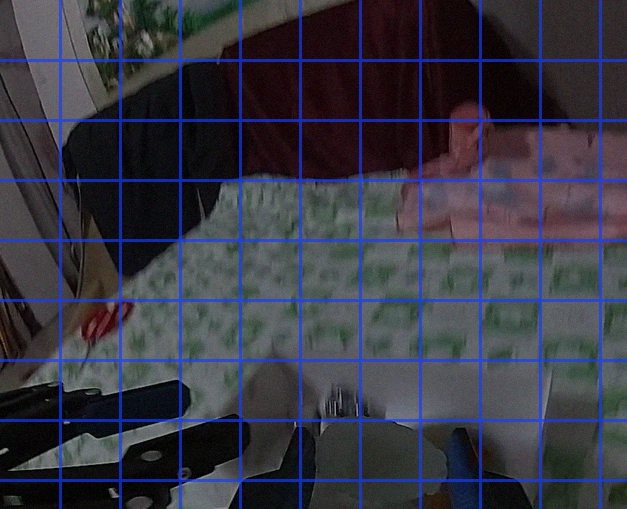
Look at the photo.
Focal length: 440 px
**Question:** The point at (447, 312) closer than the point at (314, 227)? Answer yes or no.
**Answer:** Yes.

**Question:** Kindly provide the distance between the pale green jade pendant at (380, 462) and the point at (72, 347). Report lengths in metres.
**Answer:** 0.531 m.

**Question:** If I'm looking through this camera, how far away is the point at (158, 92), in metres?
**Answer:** 0.943 m.

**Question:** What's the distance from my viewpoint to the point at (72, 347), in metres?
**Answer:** 0.515 m.

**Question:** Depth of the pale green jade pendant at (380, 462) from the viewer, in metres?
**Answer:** 0.115 m.

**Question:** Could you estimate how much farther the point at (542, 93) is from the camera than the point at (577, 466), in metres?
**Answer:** 0.470 m.

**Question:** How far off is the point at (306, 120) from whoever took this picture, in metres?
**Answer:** 0.699 m.

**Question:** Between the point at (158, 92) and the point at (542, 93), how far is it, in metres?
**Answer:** 0.810 m.

